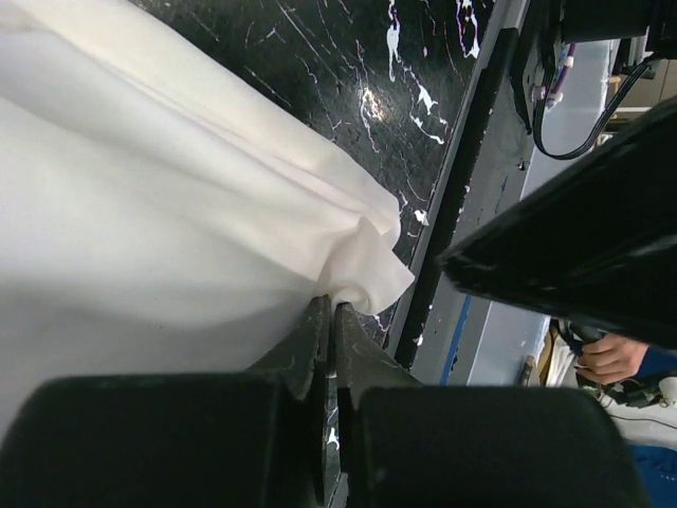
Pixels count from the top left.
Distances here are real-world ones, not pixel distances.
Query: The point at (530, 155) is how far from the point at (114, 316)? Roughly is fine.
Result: 36 cm.
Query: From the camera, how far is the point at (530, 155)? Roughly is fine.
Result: 36 cm.
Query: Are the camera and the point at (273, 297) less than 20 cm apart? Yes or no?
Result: Yes.
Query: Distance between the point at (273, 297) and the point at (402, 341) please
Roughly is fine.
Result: 13 cm.
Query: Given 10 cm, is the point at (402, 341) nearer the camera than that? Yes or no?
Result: No.
